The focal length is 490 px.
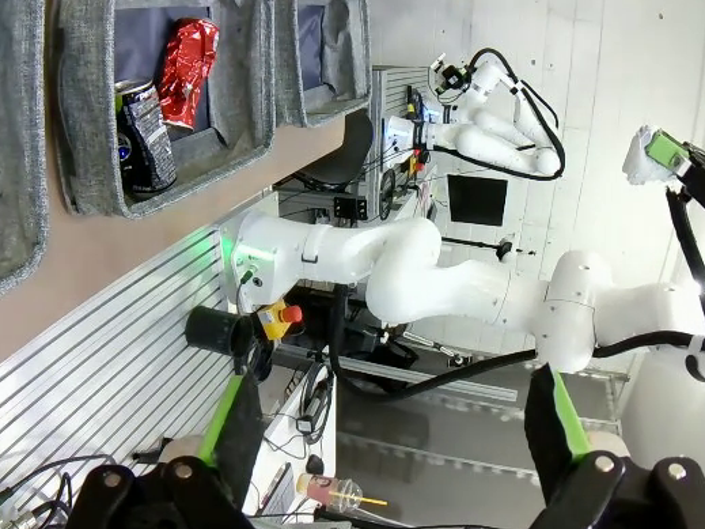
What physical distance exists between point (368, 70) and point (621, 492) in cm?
91.1

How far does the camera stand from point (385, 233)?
935mm

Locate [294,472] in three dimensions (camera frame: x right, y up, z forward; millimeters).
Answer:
(-151, -532, 1181)

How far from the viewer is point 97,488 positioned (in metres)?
0.088

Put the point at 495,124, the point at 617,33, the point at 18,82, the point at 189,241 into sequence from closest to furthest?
the point at 18,82 < the point at 189,241 < the point at 495,124 < the point at 617,33

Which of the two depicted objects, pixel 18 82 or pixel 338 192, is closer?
pixel 18 82

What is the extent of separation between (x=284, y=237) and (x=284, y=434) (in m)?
0.479

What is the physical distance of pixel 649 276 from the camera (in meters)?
3.182

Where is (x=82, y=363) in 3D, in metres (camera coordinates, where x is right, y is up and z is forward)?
(-0.385, -0.142, 0.620)

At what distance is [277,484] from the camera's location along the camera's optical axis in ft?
3.550

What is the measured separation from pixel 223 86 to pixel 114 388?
0.482m

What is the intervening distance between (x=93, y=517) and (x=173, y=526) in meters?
0.020

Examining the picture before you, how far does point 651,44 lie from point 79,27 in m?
3.473

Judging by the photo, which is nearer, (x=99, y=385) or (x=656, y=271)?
(x=99, y=385)

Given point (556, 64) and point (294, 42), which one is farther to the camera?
point (556, 64)

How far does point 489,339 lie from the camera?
12.687 ft

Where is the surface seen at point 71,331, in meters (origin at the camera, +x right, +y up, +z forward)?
(-0.385, -0.093, 0.595)

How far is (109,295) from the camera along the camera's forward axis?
0.667 metres

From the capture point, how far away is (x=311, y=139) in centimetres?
91.2

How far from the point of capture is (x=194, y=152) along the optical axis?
0.573m

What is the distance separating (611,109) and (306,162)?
2.881 m

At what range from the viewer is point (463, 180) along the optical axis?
2.744m

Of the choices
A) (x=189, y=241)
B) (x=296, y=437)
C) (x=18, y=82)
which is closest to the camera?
(x=18, y=82)
